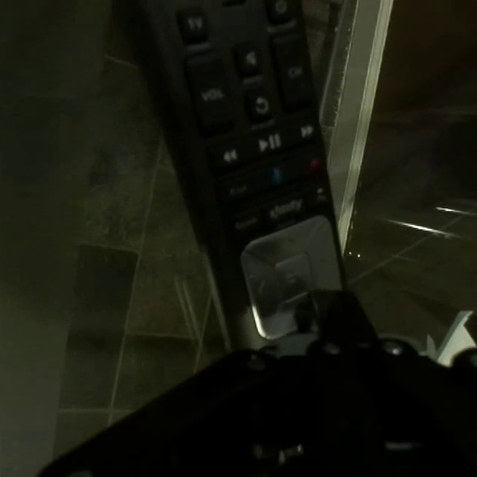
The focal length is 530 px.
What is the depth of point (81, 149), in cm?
16.5
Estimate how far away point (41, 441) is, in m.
0.180
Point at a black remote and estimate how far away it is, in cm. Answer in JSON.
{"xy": [222, 48], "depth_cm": 14.4}
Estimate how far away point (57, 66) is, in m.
0.156
